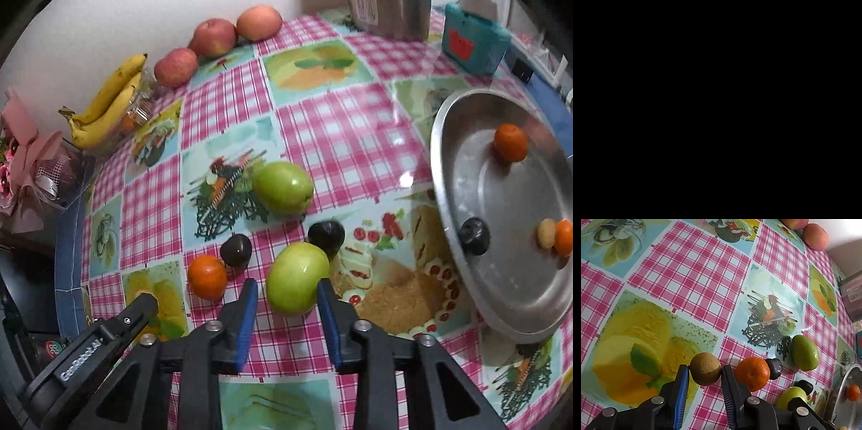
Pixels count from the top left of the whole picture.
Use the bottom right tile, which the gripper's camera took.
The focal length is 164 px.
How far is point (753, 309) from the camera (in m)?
0.203
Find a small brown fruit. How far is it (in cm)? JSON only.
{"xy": [705, 369], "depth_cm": 11.7}
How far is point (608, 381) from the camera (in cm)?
13.3
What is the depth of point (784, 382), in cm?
19.3
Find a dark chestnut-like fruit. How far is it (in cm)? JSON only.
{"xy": [774, 369], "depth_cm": 17.1}
